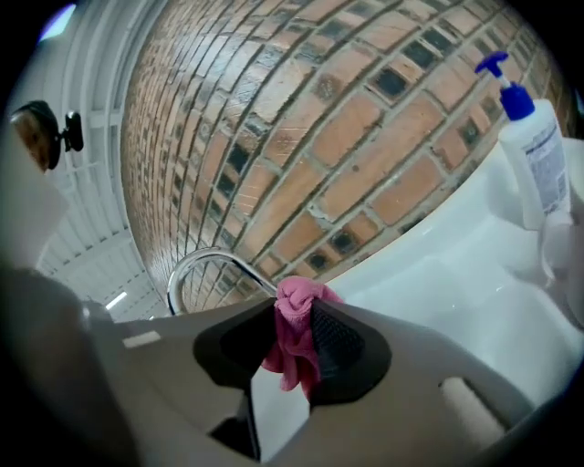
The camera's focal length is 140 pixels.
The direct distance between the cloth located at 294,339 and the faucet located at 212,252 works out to 18.0 cm.
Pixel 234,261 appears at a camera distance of 22.2 cm.
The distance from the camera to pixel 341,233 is 21.9 cm.
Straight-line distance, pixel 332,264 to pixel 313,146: 20.1 cm.
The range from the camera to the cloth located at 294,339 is 9.8 cm.
